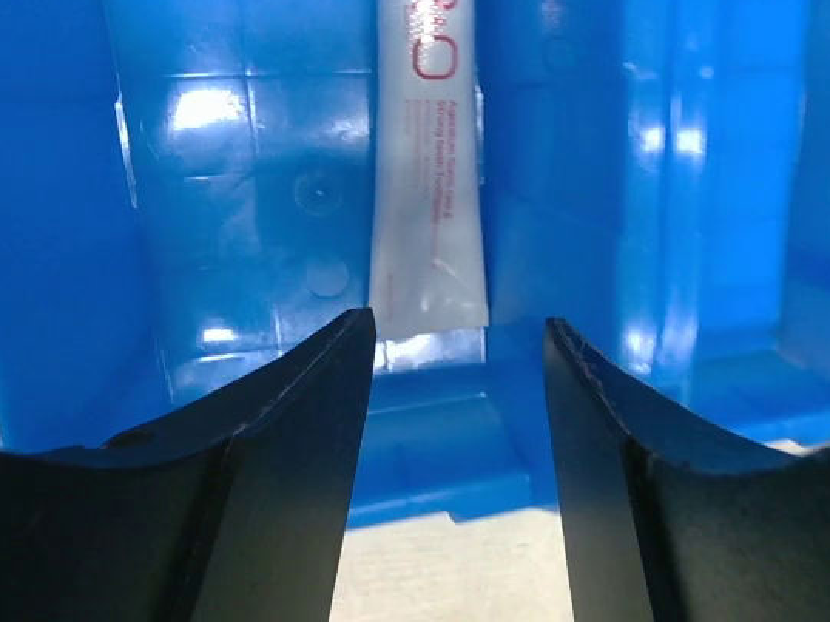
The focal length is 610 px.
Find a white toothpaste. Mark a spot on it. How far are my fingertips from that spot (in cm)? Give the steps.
Where the fingertips would meet: at (456, 328), depth ≈ 14.9 cm
White toothpaste: at (426, 260), depth ≈ 22.6 cm
Forward = object depth − fingertip depth = 22.6 − 14.9 = 7.7 cm
Right of the fingertips ≈ -1.4 cm
Down from the fingertips ≈ -1.7 cm
Total distance = √(forward² + right² + down²) = √(7.7² + (-1.4)² + (-1.7)²) = 8.0 cm
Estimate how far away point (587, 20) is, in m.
0.151
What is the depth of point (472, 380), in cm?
26.0
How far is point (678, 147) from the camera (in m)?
0.141
